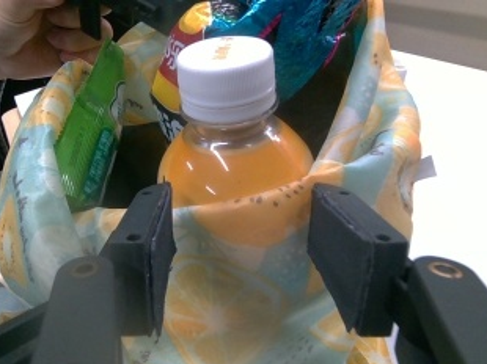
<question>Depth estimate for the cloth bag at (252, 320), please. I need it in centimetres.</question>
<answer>about 12 centimetres</answer>
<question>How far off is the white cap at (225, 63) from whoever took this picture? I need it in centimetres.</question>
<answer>about 9 centimetres</answer>
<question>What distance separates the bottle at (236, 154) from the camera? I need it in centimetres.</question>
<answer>about 10 centimetres</answer>
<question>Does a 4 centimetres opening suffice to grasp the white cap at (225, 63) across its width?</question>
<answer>yes</answer>
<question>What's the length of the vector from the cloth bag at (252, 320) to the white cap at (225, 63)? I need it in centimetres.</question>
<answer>about 8 centimetres</answer>
